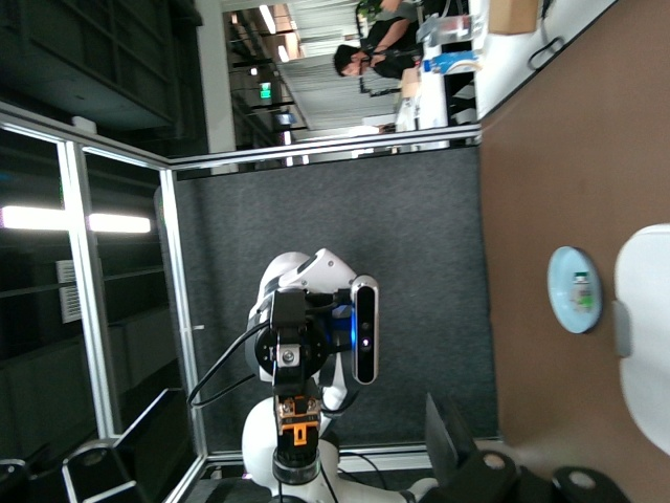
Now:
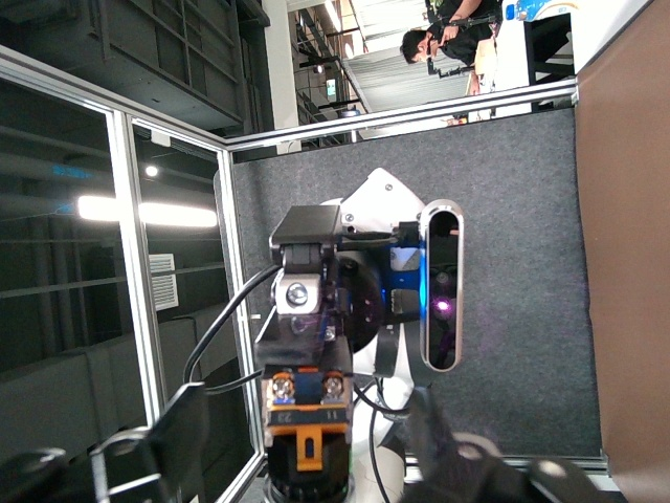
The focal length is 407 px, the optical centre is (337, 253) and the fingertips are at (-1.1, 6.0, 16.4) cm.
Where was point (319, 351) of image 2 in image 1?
[302, 386]
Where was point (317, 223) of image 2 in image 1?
[295, 312]
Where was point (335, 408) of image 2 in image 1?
[312, 414]
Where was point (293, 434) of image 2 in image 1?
[292, 428]
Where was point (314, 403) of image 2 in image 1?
[303, 412]
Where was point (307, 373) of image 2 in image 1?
[299, 399]
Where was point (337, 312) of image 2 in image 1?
[306, 360]
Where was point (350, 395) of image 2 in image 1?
[318, 408]
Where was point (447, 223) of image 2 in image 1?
[369, 291]
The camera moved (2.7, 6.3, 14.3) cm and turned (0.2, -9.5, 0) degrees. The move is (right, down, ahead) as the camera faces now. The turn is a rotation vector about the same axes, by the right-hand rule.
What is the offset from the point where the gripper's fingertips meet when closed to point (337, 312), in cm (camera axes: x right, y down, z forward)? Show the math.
In image 1: (306, 360)
Lens distortion: small
Without the rotation = (306, 360) rotated by (-0.2, 9.5, 0) degrees = (374, 362)
Disparity in y = 362 - 312 = 50 px
Pixels from centre = 362 - 253 = 109 px
Depth = (focal length * move down - pixels from centre * move ahead) / disparity = (407 * 6.3 - 109 * 14.3) / 50 = (2564.1 - 1558.7) / 50 = 1005.4 / 50 = 20.1 cm
Right of the camera = (x - centre x) * depth / focal length = (337 - 337) * 20.1 / 407 = 0.0 cm
Down from the camera = (y - centre y) * depth / focal length = (312 - 253) * 20.1 / 407 = 2.9 cm
Offset = (right, down, depth) - fingertips = (0.0, 2.9, 20.1) - (-1.1, 6.0, 16.4) = (1.1, -3.1, 3.7) cm
If I closed now, would that point be between the fingertips? no
